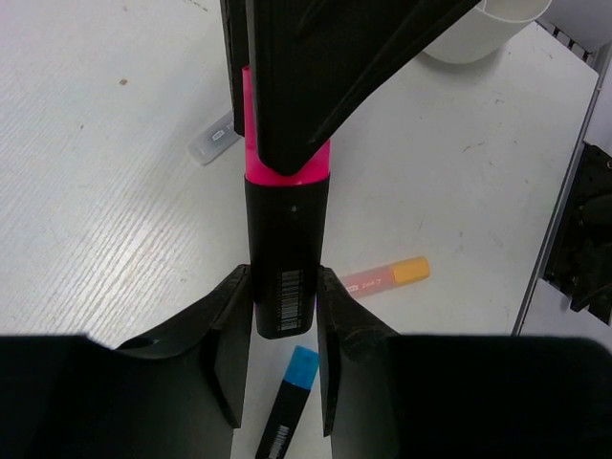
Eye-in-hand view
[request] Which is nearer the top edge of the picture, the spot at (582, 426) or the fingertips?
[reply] the fingertips
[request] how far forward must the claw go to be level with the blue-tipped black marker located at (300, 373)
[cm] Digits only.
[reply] 3
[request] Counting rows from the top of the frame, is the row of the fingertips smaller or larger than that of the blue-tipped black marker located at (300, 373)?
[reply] smaller
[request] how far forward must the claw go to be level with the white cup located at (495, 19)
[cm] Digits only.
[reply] 30
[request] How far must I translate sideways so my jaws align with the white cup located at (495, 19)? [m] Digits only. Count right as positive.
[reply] 0.19
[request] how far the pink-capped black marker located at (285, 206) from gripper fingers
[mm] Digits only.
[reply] 39
